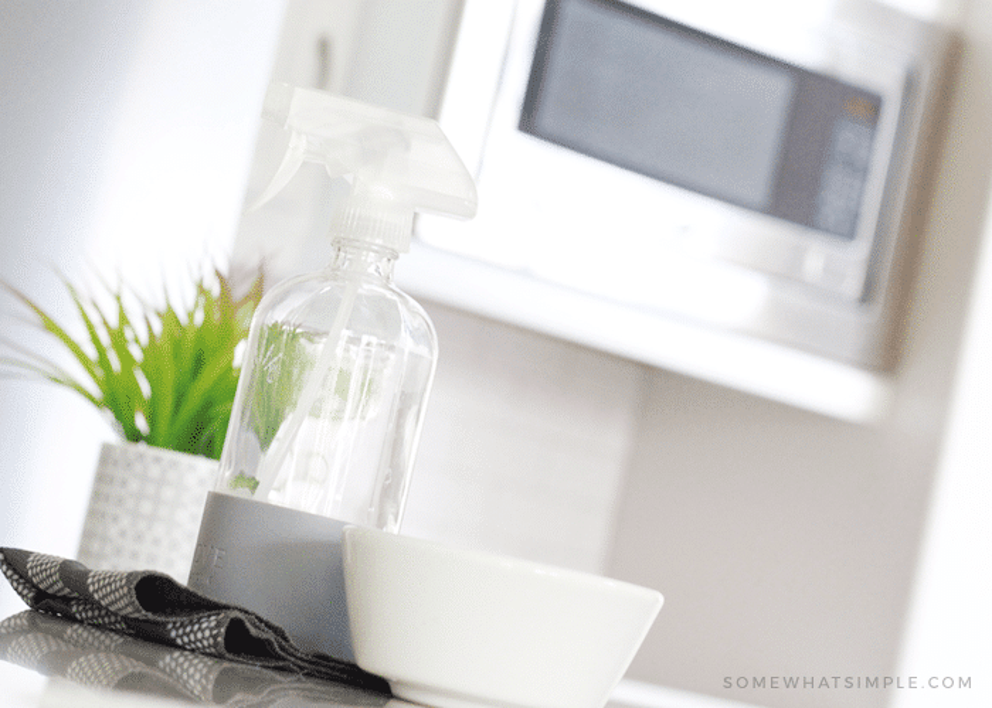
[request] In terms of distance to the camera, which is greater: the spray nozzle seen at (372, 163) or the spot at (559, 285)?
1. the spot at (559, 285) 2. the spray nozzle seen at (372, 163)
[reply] 1. the spot at (559, 285)
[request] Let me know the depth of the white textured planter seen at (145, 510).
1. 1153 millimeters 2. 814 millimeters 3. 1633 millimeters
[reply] 2. 814 millimeters
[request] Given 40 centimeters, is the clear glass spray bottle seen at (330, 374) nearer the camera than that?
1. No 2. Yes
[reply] 1. No
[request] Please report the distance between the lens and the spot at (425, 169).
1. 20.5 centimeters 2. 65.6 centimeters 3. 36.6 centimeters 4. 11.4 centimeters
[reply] 2. 65.6 centimeters
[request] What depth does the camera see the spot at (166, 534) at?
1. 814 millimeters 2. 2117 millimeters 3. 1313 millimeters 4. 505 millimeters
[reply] 1. 814 millimeters
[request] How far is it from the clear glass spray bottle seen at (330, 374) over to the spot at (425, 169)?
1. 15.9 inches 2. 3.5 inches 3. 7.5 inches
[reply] 2. 3.5 inches
